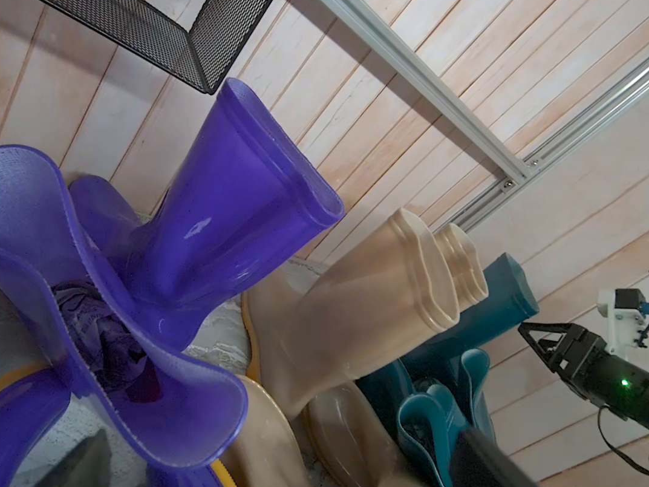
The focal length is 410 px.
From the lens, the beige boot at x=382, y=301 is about 0.392m away.
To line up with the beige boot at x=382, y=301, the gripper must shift right.
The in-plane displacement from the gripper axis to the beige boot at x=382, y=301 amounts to 0.098m right and 0.156m down.
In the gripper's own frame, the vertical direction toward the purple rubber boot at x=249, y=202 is down.
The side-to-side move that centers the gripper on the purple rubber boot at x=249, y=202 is 0.028m left.
